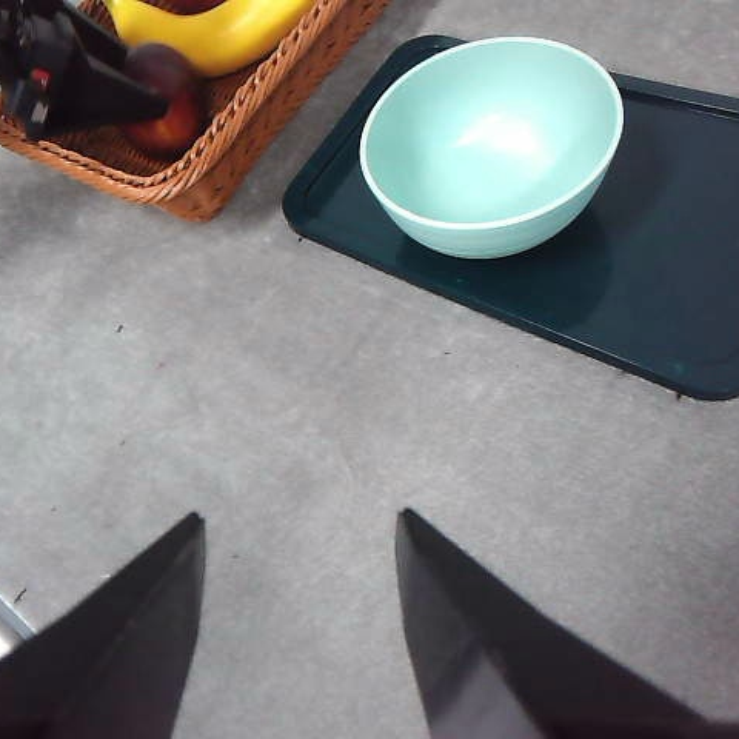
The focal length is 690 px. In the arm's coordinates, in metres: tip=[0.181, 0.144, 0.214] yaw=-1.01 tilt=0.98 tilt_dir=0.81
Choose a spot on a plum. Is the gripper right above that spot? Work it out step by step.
Plum: at (180, 120)
Going straight down, the gripper lands at: (461, 690)
Error right in the picture ~ -0.123 m
Error up in the picture ~ 0.315 m
Picture right, in the arm's axes = (cos(yaw), sin(yaw)) = (cos(-1.01), sin(-1.01)) = (0.532, -0.847)
Picture up, in the arm's axes = (-sin(yaw), cos(yaw)) = (0.847, 0.532)
Move = error right * picture right + error up * picture up = -0.123 * (0.532, -0.847) + 0.315 * (0.847, 0.532) = (0.201, 0.272) m
Goal = tip + move = (0.181, 0.144) + (0.201, 0.272) = (0.382, 0.416) m
Length of the move = sqrt(0.201**2 + 0.272**2) = 0.338 m
Lined up (within 0.02 m)? 0.338 >= 0.02, so no
